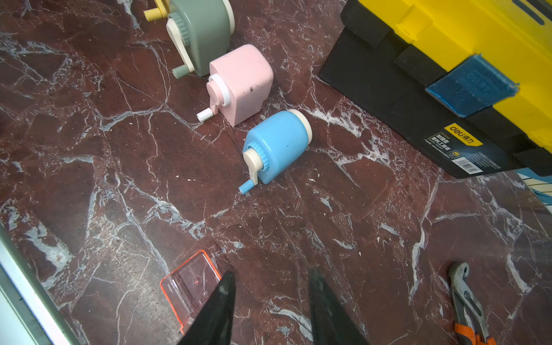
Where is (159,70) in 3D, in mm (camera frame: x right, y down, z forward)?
(-166, -136, 286)

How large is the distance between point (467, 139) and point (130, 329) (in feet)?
1.643

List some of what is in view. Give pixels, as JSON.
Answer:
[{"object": "clear orange tray", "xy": [191, 287]}]

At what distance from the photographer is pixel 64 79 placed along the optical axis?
0.251 m

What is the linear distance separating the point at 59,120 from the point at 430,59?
457 millimetres

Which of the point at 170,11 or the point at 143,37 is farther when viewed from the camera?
the point at 143,37

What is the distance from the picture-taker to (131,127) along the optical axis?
0.257 m

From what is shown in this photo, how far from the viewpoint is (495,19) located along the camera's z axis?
195 millimetres

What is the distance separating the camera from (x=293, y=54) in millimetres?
356

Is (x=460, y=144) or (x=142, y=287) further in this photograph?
(x=460, y=144)

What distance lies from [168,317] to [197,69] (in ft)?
0.974

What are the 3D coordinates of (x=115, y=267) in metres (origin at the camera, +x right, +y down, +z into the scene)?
(-0.174, 0.102, 0.215)

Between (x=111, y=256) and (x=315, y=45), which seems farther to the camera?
(x=315, y=45)

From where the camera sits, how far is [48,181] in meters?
0.220

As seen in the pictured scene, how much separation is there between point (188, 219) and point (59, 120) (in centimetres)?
19.4

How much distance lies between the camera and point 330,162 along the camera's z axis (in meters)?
0.317

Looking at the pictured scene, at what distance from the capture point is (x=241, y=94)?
0.739 feet

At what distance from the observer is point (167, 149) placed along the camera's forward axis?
26.0 centimetres
